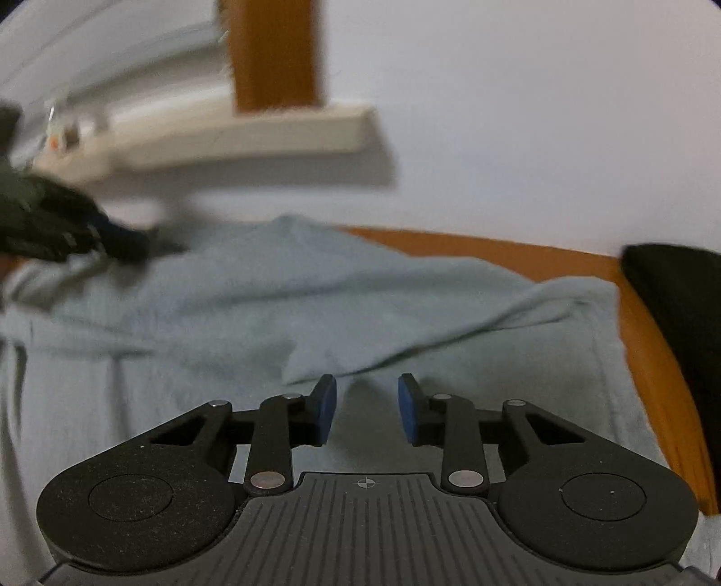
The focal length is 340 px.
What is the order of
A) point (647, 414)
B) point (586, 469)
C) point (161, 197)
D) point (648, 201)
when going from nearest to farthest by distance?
point (586, 469)
point (647, 414)
point (648, 201)
point (161, 197)

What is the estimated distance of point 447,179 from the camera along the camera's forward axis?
244 millimetres

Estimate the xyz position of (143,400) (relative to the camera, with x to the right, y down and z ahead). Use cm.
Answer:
(-13.5, 5.6, 16.8)

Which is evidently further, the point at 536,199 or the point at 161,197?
the point at 161,197

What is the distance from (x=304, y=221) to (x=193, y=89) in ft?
0.765

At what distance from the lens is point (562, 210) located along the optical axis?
0.239 meters

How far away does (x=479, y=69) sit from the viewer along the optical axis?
0.598 ft

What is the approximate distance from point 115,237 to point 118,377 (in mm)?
114

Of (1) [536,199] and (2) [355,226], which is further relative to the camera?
(2) [355,226]

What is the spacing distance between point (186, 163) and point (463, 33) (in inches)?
10.09

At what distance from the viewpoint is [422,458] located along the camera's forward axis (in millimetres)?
142

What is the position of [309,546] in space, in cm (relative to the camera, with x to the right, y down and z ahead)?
(-0.9, 3.6, 4.2)

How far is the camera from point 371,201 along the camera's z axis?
26.8 centimetres

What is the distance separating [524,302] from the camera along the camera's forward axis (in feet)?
0.680

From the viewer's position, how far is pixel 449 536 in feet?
0.143

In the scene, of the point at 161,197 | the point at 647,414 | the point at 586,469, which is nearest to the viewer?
the point at 586,469

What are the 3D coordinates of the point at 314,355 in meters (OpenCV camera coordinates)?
(-0.029, 0.027, 0.189)

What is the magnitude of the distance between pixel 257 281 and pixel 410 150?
0.481 ft

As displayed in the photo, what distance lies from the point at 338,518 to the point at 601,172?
11.35 inches

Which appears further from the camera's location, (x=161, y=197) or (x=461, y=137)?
(x=161, y=197)

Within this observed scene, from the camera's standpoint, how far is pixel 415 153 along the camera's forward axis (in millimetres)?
235

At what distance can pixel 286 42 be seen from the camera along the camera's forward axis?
0.173 metres

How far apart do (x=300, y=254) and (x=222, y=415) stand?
171mm
